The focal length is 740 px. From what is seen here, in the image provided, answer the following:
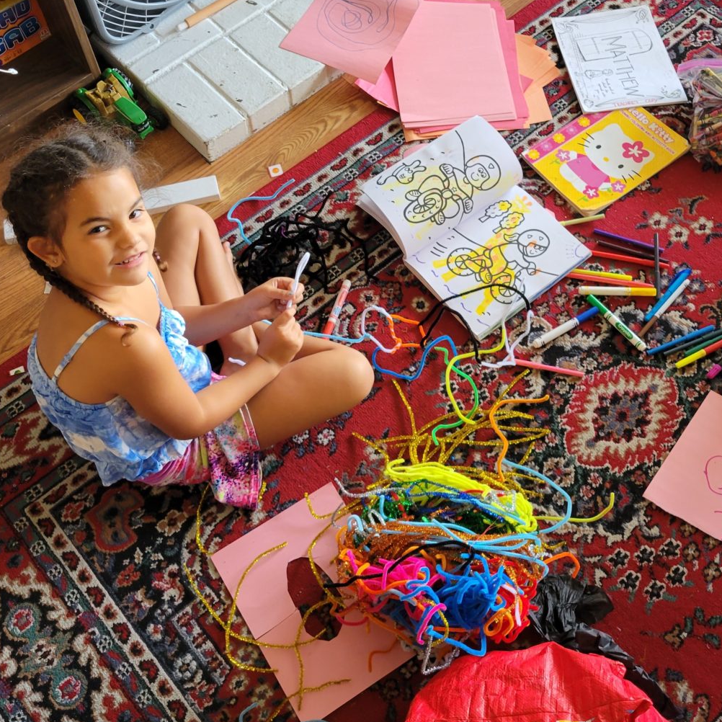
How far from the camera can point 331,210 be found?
1.39 meters

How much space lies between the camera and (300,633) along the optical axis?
106 cm

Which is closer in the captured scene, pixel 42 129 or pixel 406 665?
pixel 406 665

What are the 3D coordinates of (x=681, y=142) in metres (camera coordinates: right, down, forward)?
(0.62, -0.42, 1.43)

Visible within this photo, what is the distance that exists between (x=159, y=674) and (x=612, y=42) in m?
1.47

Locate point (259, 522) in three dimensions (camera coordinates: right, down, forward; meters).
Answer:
(-0.16, 0.25, 1.14)

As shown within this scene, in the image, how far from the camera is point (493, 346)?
1259 millimetres

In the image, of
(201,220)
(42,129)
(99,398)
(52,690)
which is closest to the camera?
(99,398)

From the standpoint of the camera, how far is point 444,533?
1.00 meters

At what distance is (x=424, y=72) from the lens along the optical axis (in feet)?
4.96

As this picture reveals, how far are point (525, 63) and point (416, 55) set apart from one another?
228mm

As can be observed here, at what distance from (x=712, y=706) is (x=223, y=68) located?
1.39 meters

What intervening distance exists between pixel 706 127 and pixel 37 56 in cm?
131

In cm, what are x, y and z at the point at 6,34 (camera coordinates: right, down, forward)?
(-68, -63, 142)

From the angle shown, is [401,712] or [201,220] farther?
[201,220]

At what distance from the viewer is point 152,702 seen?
1034 millimetres

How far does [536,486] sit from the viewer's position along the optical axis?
116 cm

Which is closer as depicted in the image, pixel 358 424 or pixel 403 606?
pixel 403 606

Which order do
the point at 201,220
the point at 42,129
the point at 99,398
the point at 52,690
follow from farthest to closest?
the point at 42,129, the point at 201,220, the point at 52,690, the point at 99,398

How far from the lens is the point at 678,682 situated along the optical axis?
1023mm

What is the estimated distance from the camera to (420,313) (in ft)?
4.24

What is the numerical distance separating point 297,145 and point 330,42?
0.78ft

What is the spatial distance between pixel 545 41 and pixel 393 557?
45.7 inches
